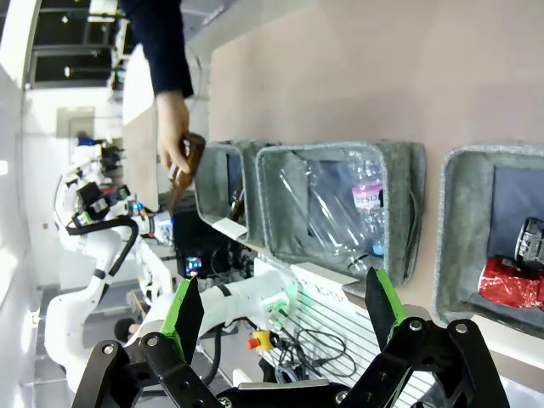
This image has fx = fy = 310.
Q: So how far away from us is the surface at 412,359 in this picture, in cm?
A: 8.5 centimetres
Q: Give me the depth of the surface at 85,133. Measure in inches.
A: 188.1 inches
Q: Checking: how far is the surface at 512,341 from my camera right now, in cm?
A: 25.6 centimetres
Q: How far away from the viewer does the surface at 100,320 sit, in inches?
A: 157.7 inches
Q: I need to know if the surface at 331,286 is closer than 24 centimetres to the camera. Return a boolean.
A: false
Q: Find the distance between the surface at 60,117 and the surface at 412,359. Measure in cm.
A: 605.2 centimetres
